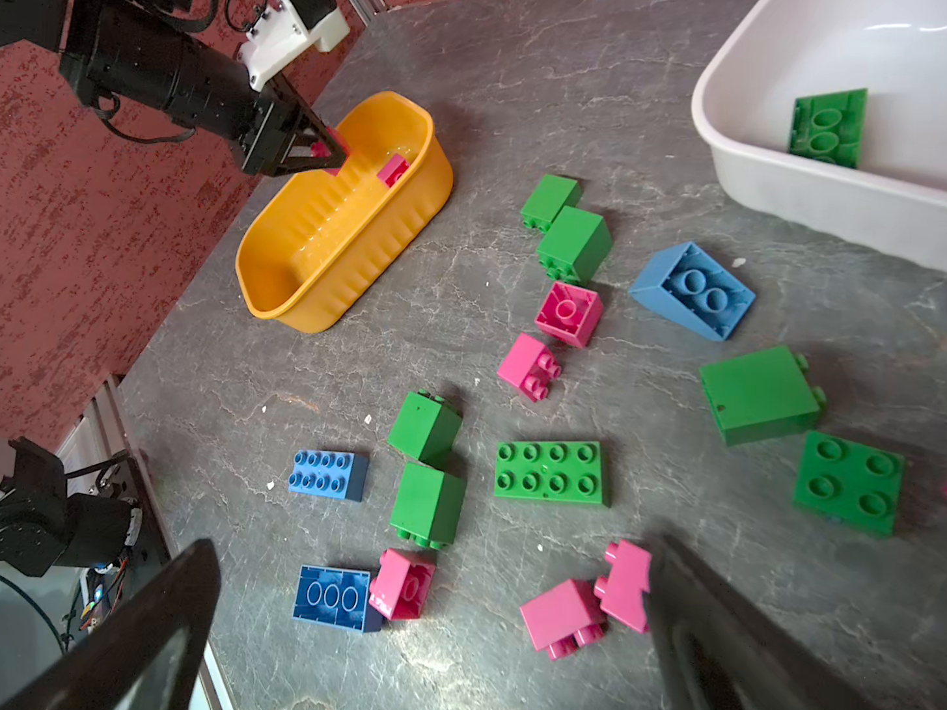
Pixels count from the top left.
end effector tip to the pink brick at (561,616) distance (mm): 161
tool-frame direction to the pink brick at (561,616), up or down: down
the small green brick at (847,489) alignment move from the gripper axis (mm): 182 right and 58 down
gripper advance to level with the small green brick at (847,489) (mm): 72
